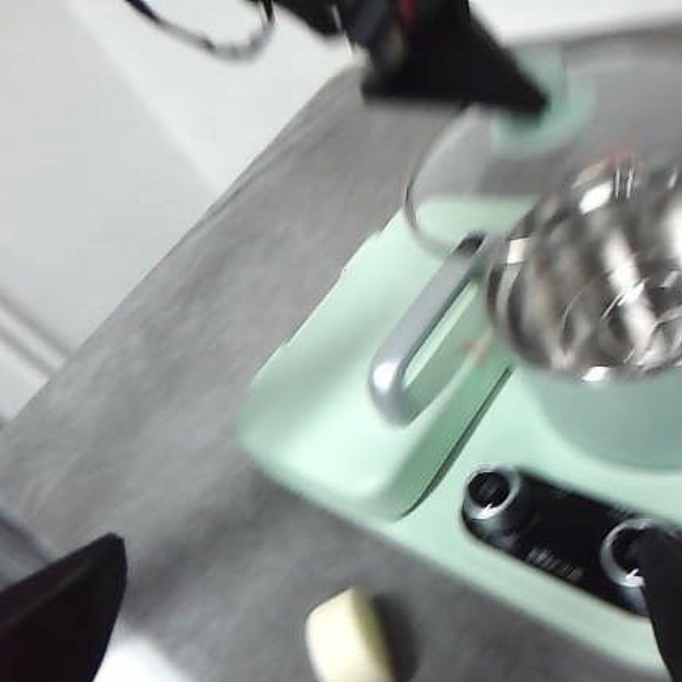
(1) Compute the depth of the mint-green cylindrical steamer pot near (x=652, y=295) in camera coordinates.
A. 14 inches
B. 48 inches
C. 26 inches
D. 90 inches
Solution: A
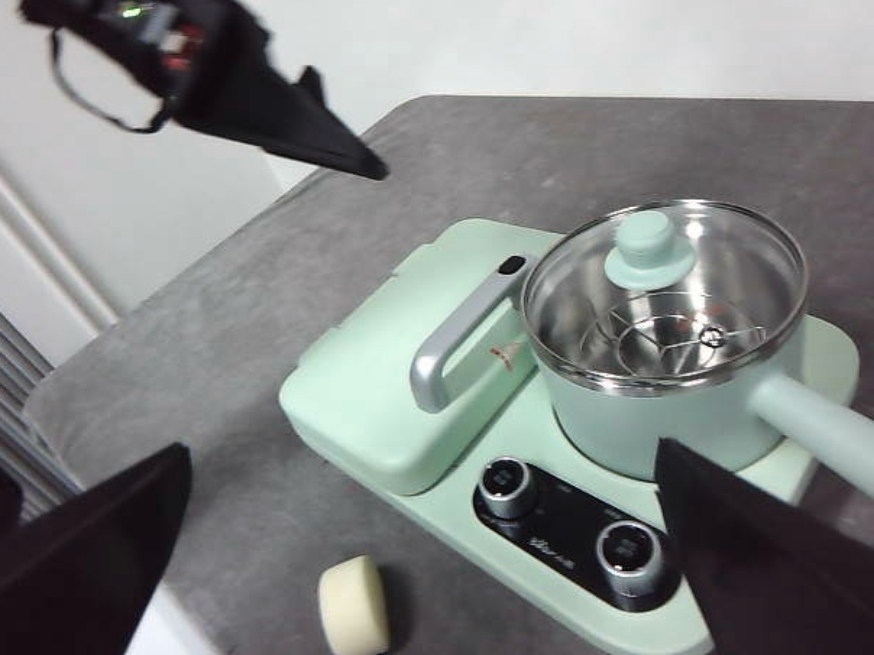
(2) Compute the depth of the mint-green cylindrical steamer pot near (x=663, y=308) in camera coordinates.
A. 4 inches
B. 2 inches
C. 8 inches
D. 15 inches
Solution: D
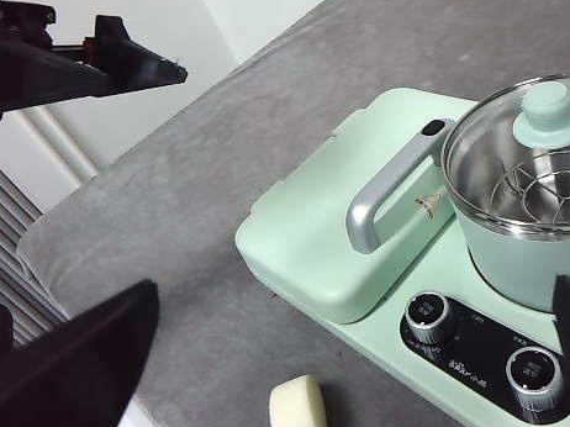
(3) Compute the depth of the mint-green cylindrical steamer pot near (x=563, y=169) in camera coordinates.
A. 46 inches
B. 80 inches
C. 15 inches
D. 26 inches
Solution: C
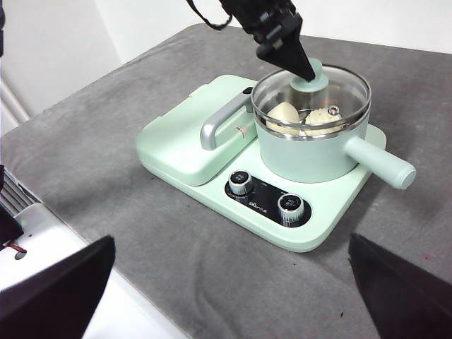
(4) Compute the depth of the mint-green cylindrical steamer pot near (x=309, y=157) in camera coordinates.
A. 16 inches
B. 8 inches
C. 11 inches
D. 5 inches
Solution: A
